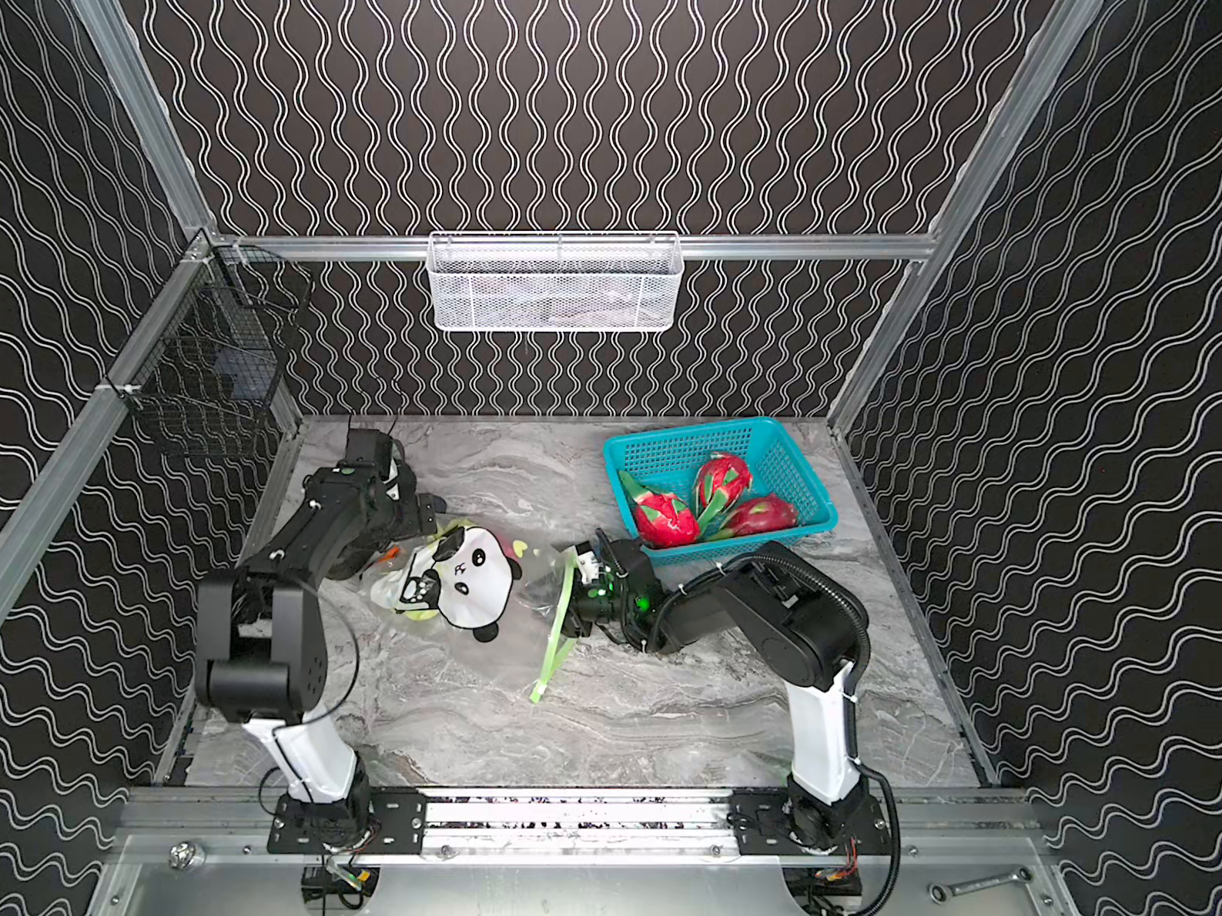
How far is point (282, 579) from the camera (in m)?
0.493
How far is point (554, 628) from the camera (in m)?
0.811
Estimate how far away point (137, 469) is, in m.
0.798
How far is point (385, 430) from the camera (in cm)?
121.5
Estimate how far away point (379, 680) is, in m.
0.886
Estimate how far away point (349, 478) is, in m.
0.683
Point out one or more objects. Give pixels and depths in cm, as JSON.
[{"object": "black wire basket", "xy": [219, 359], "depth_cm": 92.7}]
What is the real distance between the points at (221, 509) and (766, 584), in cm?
90.2
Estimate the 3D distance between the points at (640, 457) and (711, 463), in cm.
13.0
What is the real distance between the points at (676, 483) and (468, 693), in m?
0.557
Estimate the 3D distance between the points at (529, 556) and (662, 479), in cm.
35.5
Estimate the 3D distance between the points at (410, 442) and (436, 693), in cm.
52.9
